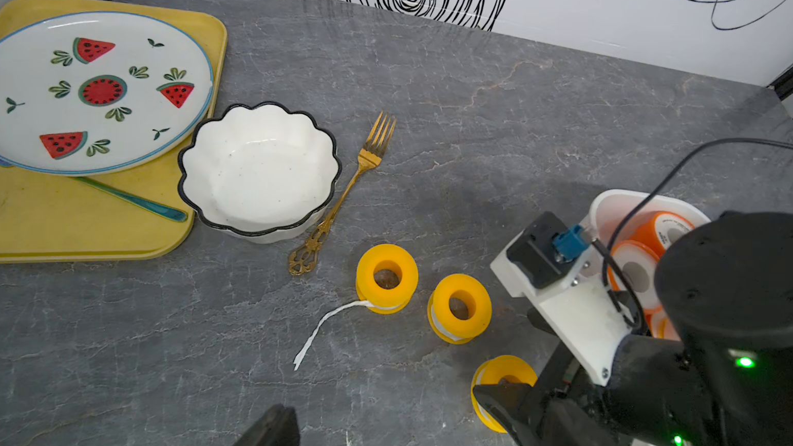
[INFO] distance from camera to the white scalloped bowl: 361 mm
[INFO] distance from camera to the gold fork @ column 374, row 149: 409 mm
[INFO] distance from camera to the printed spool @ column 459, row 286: 331 mm
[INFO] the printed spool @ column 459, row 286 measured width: 62 mm
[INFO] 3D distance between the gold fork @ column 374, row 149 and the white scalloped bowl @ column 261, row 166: 125 mm
